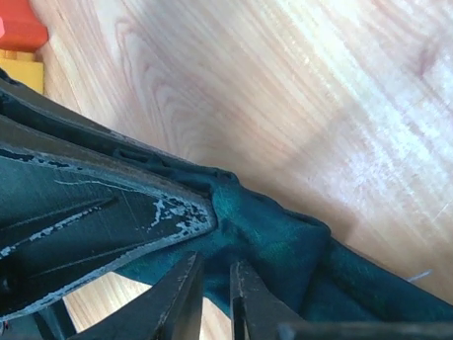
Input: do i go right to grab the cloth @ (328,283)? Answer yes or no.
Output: yes
